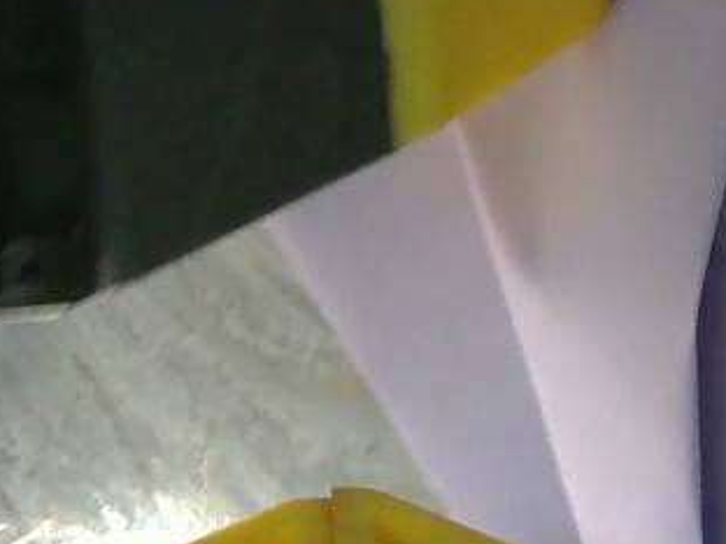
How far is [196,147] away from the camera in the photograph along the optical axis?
3.64 inches

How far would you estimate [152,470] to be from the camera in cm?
22.3

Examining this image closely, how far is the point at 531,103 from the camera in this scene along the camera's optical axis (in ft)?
0.416

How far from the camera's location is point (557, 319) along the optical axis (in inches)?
5.19

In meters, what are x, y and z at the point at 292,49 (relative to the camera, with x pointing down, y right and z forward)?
(-0.023, -0.007, 0.090)

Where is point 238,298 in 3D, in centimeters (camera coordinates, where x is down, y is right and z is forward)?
(0.5, -2.5, 18.4)

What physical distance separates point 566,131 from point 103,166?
0.064 meters

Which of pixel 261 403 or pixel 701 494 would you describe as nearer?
pixel 701 494

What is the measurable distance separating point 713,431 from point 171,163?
76 mm

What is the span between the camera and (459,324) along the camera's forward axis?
0.476ft

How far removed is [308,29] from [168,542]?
167mm

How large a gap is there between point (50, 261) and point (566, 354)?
7.3 centimetres

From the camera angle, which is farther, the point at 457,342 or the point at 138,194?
the point at 457,342

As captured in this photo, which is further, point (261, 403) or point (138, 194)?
point (261, 403)

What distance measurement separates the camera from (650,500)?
0.128 meters

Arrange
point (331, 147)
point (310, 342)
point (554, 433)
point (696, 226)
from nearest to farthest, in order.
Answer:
point (331, 147), point (696, 226), point (554, 433), point (310, 342)

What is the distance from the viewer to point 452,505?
15.5 centimetres

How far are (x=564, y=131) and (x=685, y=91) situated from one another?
0.018 metres

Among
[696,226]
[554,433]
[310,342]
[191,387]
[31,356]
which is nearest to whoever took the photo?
[696,226]

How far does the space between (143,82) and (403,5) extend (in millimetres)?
28

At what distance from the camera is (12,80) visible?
9.6 cm

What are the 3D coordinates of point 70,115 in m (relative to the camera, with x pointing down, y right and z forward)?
(-0.017, -0.032, 0.098)

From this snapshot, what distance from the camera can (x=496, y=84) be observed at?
99 mm
